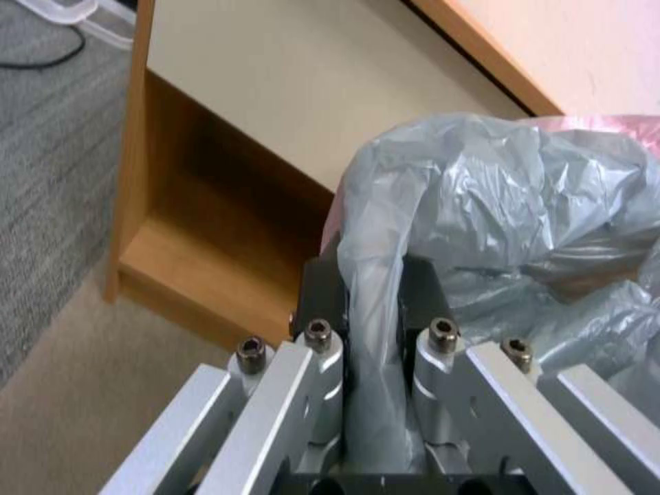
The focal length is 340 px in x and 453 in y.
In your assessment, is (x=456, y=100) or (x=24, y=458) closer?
(x=456, y=100)

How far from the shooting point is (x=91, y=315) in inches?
17.15

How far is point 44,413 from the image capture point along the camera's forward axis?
1.176 feet

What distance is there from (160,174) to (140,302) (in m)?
0.136

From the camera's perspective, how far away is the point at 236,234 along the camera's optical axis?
21.56 inches

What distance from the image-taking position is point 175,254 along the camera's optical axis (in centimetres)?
46.9

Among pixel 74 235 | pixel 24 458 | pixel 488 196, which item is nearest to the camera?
pixel 488 196

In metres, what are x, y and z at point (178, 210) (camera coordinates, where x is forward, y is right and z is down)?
(0.511, -0.231, -0.042)

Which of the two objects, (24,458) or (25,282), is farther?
(25,282)

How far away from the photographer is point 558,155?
0.113 metres

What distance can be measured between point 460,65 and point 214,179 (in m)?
0.443

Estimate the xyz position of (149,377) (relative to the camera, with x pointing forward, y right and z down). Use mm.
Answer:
(431, -233, 126)

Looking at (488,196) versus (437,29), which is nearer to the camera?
(488,196)

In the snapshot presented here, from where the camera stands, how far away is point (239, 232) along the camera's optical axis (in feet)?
1.823

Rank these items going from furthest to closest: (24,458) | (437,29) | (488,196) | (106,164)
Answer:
1. (106,164)
2. (24,458)
3. (437,29)
4. (488,196)

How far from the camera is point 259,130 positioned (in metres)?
0.326

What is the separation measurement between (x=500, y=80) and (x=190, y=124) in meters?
0.433

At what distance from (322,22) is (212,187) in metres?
0.366

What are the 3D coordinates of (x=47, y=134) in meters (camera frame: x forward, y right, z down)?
(0.550, -0.467, -0.140)

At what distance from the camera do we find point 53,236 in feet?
1.530

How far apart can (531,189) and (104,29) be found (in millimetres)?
949

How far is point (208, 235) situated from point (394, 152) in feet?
1.508

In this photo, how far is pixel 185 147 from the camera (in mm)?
543
